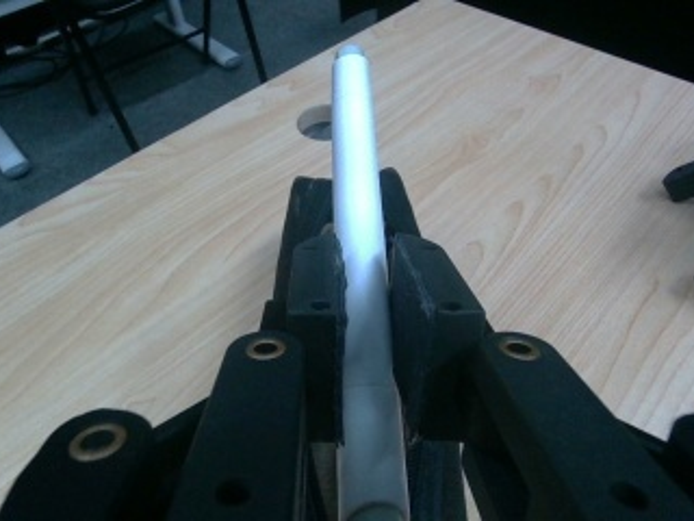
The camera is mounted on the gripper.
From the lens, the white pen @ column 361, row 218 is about 121 mm away.
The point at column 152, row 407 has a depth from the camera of 244 mm.
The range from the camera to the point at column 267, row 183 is 349 mm.
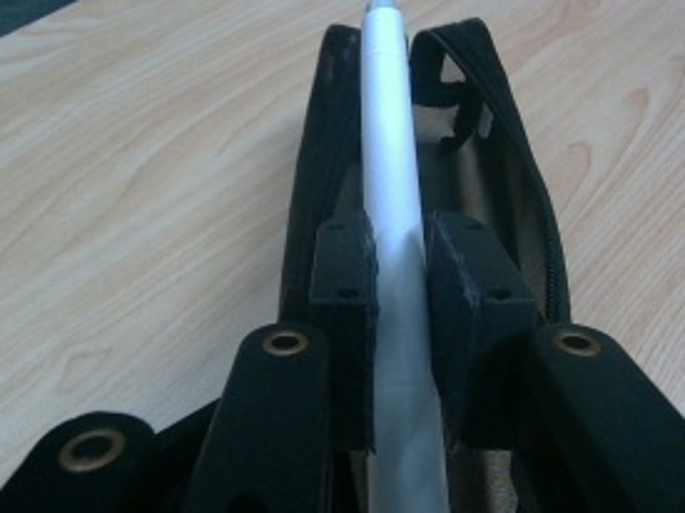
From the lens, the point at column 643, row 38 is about 276 mm away.
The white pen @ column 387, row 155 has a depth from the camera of 129 mm.
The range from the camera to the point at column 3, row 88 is 267 mm.
